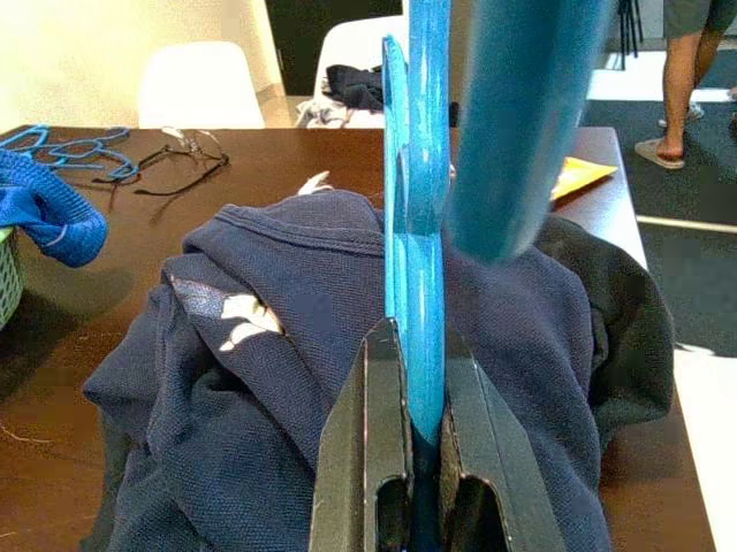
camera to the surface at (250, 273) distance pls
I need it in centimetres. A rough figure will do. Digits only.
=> 20
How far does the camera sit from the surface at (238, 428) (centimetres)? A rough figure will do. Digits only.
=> 17
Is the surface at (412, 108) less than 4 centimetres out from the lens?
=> no
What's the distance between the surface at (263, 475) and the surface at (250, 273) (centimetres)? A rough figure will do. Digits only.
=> 8
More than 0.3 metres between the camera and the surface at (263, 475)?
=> no
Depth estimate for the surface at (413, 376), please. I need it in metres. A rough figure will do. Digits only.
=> 0.08
